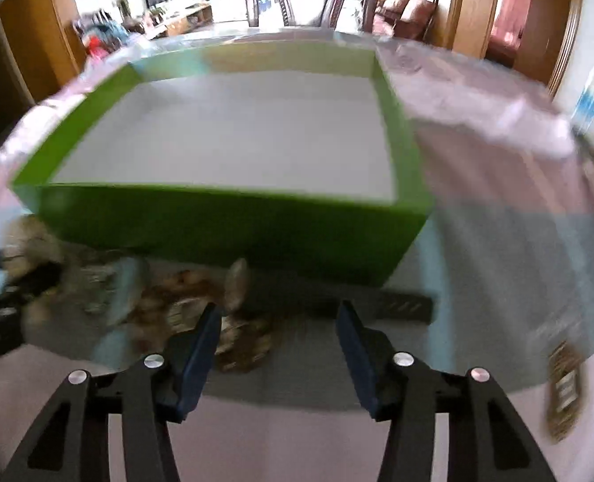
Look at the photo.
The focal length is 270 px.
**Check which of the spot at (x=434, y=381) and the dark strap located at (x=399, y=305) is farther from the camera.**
The dark strap located at (x=399, y=305)

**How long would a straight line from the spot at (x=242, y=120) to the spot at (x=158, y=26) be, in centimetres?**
Around 367.5 centimetres

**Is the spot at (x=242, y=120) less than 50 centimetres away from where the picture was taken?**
Yes

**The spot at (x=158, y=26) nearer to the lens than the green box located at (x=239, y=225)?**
No

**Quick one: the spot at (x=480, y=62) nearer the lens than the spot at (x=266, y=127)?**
No

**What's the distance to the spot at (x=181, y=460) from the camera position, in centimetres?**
Around 9.9 centimetres

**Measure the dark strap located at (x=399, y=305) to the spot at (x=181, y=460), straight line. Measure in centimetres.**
Around 14.8 centimetres

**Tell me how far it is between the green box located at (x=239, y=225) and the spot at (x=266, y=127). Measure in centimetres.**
Around 14.5 centimetres

